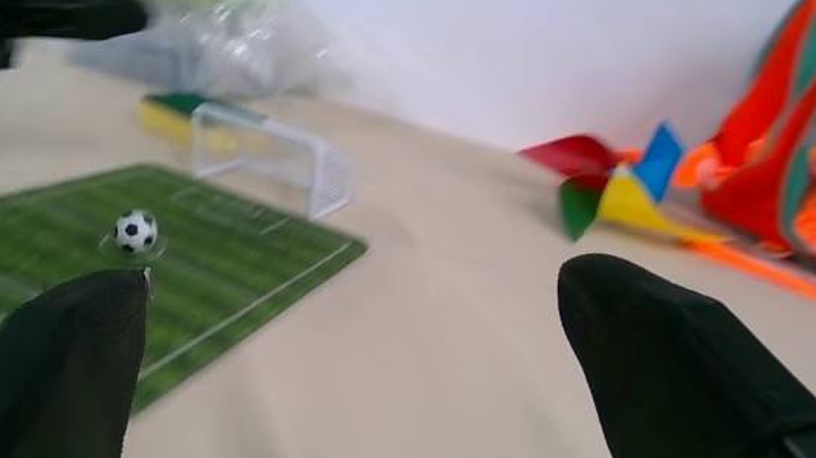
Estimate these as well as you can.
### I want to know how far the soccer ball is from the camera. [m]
0.34 metres

